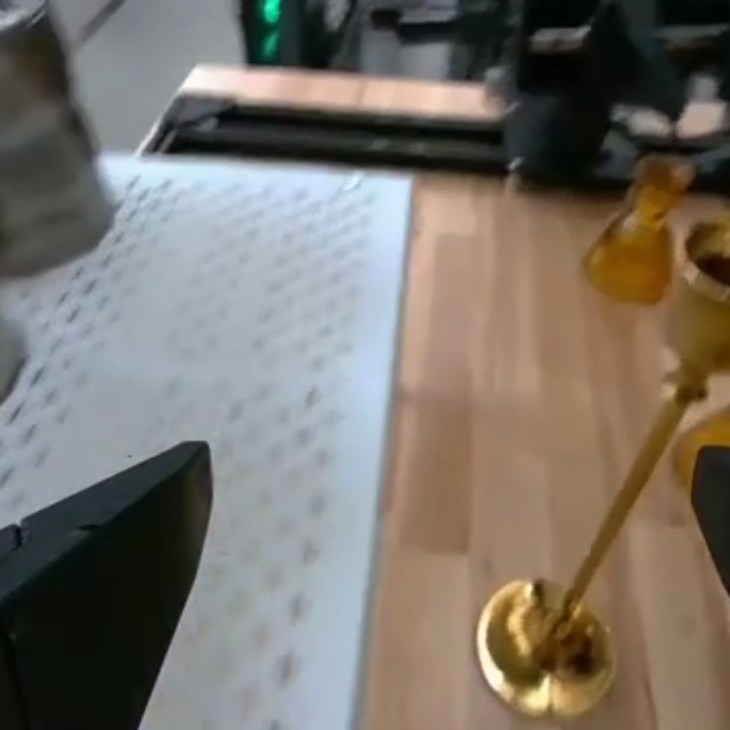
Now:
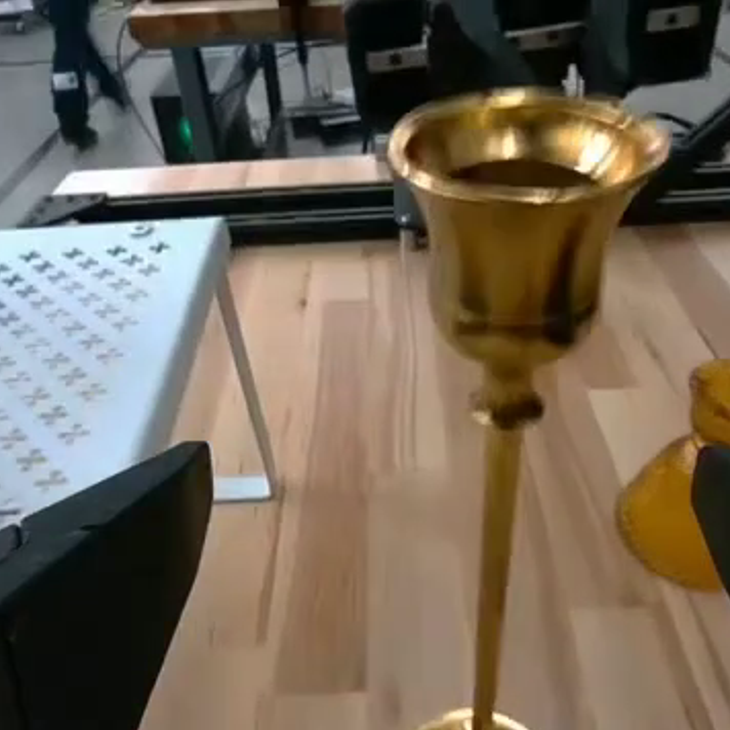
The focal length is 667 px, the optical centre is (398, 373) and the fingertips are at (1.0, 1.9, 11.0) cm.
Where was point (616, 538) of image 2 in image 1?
[671, 470]
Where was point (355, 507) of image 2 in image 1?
[463, 417]
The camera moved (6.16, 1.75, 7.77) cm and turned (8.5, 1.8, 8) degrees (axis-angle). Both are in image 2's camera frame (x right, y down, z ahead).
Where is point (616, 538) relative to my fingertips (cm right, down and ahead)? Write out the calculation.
Match in image 1: (671, 470)
Lens distortion: small
Without the rotation = (671, 470) rotated by (-8.5, -1.8, -8) degrees = (672, 533)
Disparity in x = 672 - 616 = 56 px
Pixels from centre = 672 - 398 = 274 px
Depth = (focal length * move right - pixels from centre * move ahead) / disparity = (667 * 6.16 - 274 * 7.77) / 56 = (4108.72 - 2128.98) / 56 = 1979.74 / 56 = 35.4 cm
Right of the camera = (x - centre x) * depth / focal length = (616 - 398) * 35.4 / 667 = 11.6 cm
Down from the camera = (y - centre y) * depth / focal length = (538 - 373) * 35.4 / 667 = 8.8 cm
From the fingertips = (right, down, depth) - fingertips = (11.6, 8.8, 35.4) - (1.0, 1.9, 11.0) = (10.6, 6.9, 24.4) cm
Between the fingers? no
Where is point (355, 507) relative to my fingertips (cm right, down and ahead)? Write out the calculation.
Match in image 1: (463, 417)
Lens distortion: small
Without the rotation = (463, 417) rotated by (-8.5, -1.8, -8) degrees = (456, 509)
Disparity in x = 456 - 355 = 101 px
Pixels from centre = 456 - 398 = 58 px
Depth = (focal length * move right - pixels from centre * move ahead) / disparity = (667 * 6.16 - 58 * 7.77) / 101 = (4108.72 - 450.66) / 101 = 3658.06 / 101 = 36.2 cm
Right of the camera = (x - centre x) * depth / focal length = (355 - 398) * 36.2 / 667 = -2.3 cm
Down from the camera = (y - centre y) * depth / focal length = (507 - 373) * 36.2 / 667 = 7.3 cm
From the fingertips = (right, down, depth) - fingertips = (-2.3, 7.3, 36.2) - (1.0, 1.9, 11.0) = (-3.3, 5.4, 25.2) cm
Between the fingers? no
